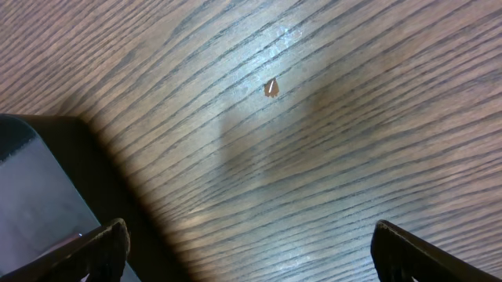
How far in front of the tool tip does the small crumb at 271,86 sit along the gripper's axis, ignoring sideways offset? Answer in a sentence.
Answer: Along the gripper's pointing direction, the small crumb at 271,86 lies ahead of the fingertips by 85 millimetres.
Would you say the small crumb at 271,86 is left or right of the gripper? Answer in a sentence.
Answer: Relative to the gripper, the small crumb at 271,86 is on the right.
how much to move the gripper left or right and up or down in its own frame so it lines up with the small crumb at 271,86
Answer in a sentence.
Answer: The in-plane displacement from the gripper axis to the small crumb at 271,86 amounts to 13 millimetres to the right and 36 millimetres up.
